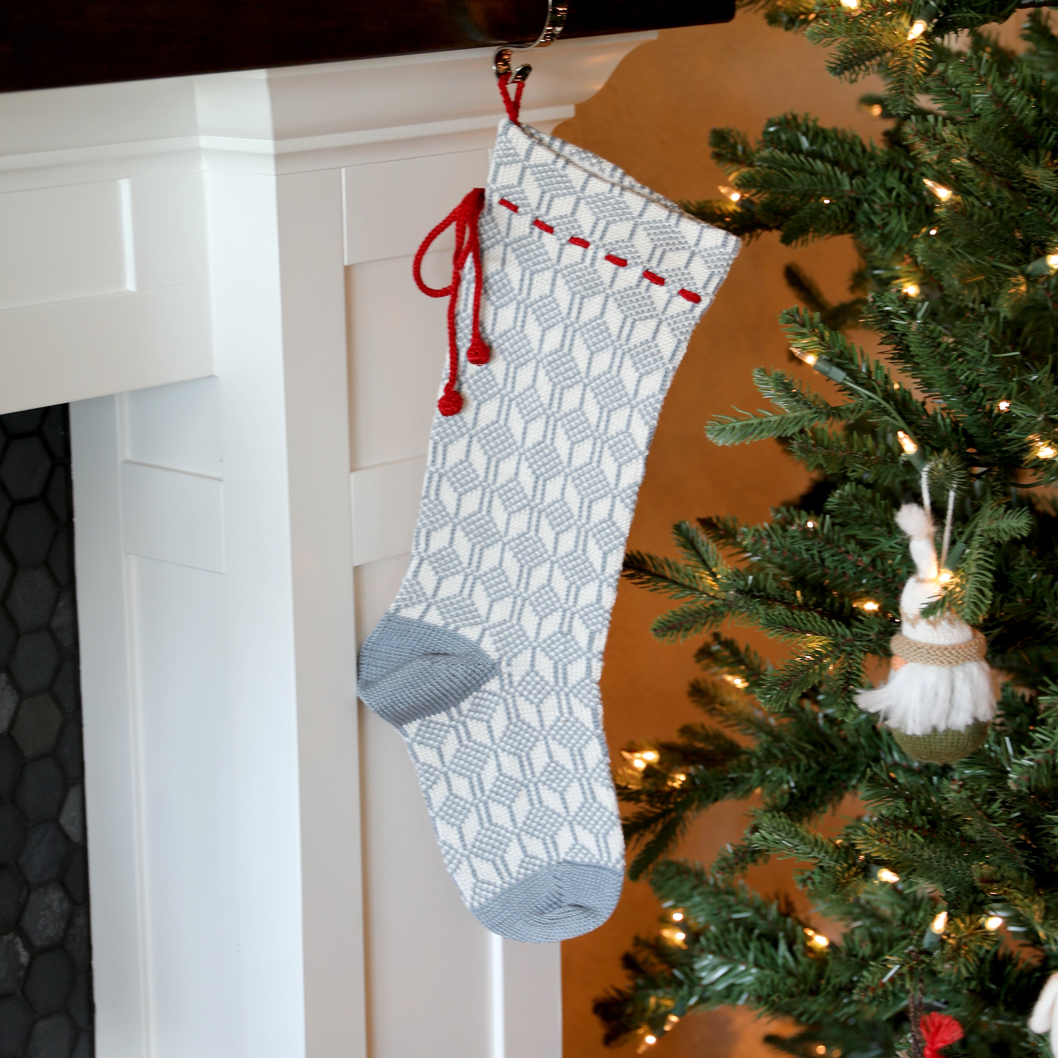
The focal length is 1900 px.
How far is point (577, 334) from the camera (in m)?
1.257
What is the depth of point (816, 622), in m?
1.385
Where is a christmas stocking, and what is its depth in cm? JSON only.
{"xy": [538, 520], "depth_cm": 129.6}
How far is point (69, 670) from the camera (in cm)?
137.1
